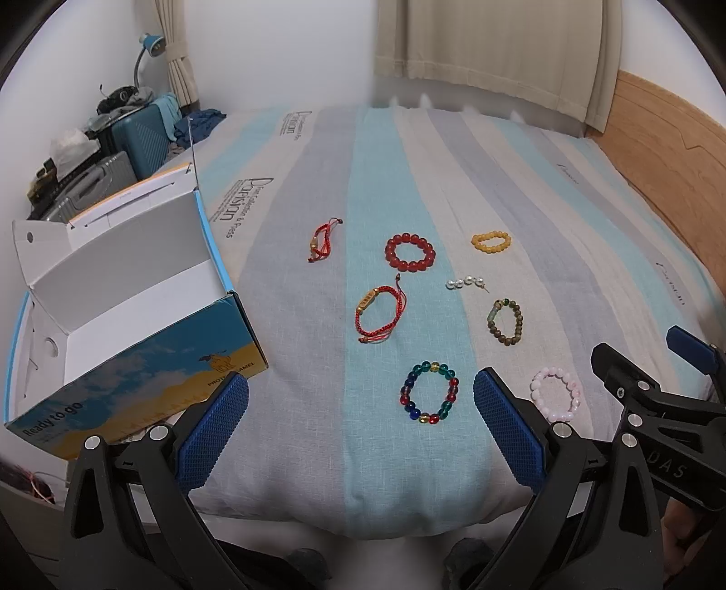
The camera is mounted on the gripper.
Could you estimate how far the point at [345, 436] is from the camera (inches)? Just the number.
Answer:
9.2
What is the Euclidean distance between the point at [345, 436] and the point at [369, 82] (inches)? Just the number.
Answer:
50.7
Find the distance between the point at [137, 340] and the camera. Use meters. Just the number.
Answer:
0.280
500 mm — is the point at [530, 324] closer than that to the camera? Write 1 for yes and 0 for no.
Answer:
1
